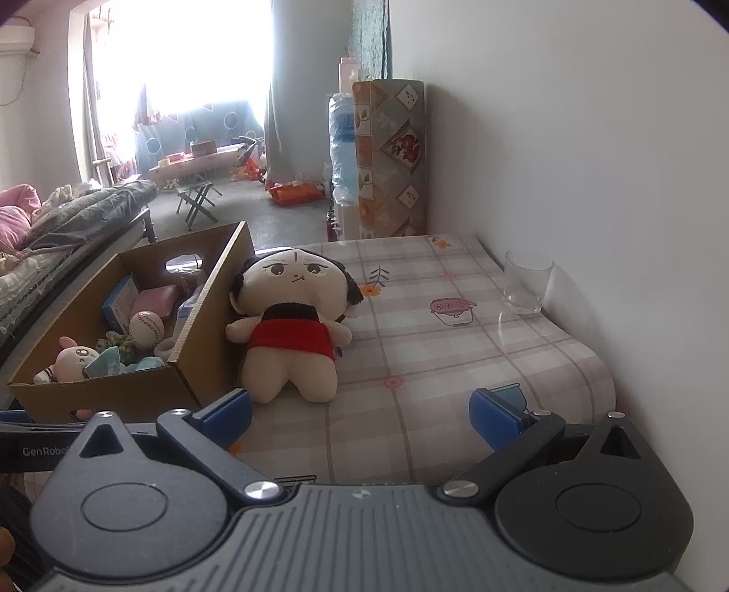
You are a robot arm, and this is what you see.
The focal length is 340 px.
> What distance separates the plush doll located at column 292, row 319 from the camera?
approximately 35.7 centimetres
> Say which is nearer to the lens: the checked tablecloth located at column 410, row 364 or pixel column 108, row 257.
the checked tablecloth located at column 410, row 364
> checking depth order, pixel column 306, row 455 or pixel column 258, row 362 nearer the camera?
pixel column 306, row 455
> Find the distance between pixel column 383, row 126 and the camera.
approximately 79.5 centimetres
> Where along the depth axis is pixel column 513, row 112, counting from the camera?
approximately 47.0 centimetres
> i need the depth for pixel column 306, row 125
approximately 229.9 centimetres
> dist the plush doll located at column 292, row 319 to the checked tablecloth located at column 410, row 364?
approximately 14.5 centimetres
